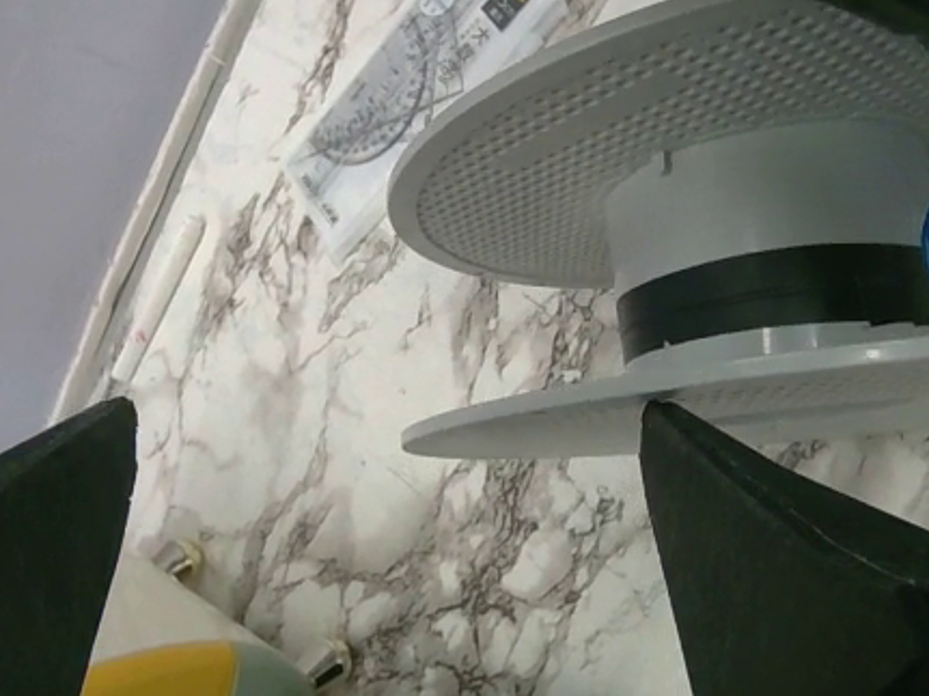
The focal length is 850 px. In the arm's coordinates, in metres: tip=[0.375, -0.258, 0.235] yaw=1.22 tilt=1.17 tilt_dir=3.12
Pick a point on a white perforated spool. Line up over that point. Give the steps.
White perforated spool: pixel (501, 190)
Going straight down, the gripper lands at: (753, 450)
Gap right in the image: about -0.013 m
Gap up in the image: about 0.062 m
Image right, in the arm's axes = (cos(yaw), sin(yaw)) = (cos(1.22), sin(1.22)) = (0.344, 0.939)
Image up, in the arm's axes = (-sin(yaw), cos(yaw)) = (-0.939, 0.344)
Move = gap right * image right + gap up * image up = -0.013 * (0.344, 0.939) + 0.062 * (-0.939, 0.344) = (-0.063, 0.009) m
Goal = tip + move = (0.375, -0.258) + (-0.063, 0.009) = (0.312, -0.249) m
Distance to move = sqrt((-0.063)^2 + 0.009^2) = 0.064 m
Lined up already (within 0.02 m)? 0.064 >= 0.02, so no
